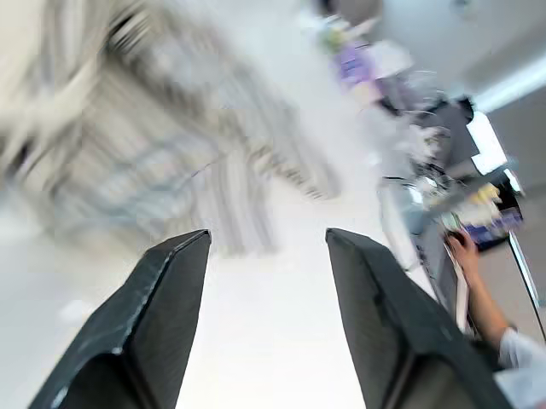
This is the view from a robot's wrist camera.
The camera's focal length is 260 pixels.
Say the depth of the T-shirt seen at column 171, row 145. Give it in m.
0.203m

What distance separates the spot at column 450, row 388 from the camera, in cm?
4.6cm

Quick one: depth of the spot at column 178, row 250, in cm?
7.5cm

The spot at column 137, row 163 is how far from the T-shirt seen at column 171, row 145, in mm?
35mm

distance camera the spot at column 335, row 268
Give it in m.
0.096m

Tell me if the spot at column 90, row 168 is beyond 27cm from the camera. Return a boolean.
false

